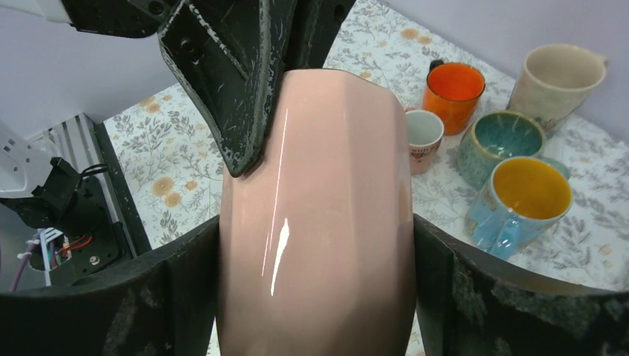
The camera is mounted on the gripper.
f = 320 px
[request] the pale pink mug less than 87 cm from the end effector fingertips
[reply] Yes
